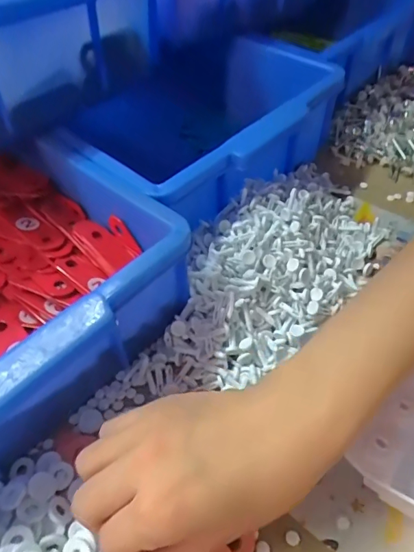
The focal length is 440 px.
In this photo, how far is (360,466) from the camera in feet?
0.78

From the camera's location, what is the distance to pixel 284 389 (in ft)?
0.68

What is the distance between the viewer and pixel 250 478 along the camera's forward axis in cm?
18.2

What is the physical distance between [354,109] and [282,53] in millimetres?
140

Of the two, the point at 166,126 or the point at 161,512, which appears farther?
the point at 166,126

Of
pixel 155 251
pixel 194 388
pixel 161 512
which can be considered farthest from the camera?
pixel 194 388

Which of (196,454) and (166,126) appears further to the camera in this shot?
(166,126)

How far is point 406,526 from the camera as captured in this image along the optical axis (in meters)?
0.24

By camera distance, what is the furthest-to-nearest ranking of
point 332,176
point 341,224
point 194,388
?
1. point 332,176
2. point 341,224
3. point 194,388

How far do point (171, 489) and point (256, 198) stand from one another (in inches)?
9.54

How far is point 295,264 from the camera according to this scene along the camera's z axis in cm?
33.2

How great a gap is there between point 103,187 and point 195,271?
3.55 inches

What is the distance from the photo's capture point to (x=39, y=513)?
0.24 metres

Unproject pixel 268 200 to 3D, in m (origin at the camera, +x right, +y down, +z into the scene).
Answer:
(0.051, -0.064, 0.369)

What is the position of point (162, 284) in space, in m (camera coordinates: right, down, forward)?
(-0.030, 0.006, 0.298)

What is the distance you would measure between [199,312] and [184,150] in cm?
24.7

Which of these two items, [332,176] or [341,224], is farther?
[332,176]

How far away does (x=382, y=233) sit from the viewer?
392 mm

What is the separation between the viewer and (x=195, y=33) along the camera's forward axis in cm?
42.4

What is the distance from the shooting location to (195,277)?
0.33 metres

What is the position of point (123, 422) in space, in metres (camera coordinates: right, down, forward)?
(-0.043, 0.075, 0.225)

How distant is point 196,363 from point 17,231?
171 millimetres

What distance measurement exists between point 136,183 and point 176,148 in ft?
0.73
